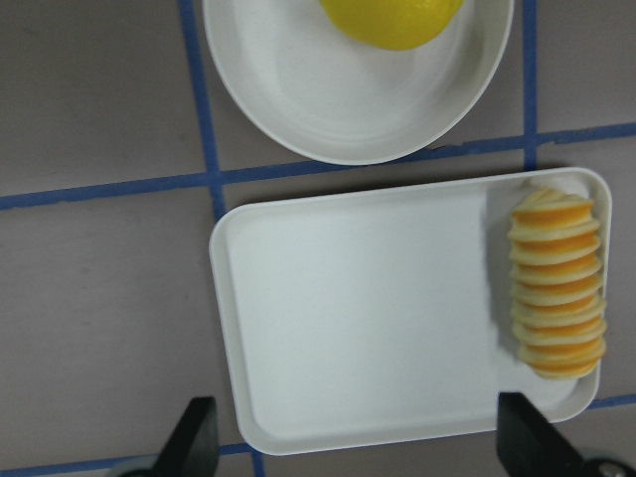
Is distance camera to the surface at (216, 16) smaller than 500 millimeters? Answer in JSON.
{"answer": true}
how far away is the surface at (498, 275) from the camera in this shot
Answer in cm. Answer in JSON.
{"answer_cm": 37.5}
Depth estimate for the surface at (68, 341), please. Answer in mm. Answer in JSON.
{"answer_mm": 378}
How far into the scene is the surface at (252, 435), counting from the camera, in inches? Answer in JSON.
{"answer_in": 15.7}
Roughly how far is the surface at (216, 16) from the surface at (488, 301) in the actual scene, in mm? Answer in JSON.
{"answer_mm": 296}
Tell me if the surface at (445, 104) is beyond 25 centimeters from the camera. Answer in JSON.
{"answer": true}
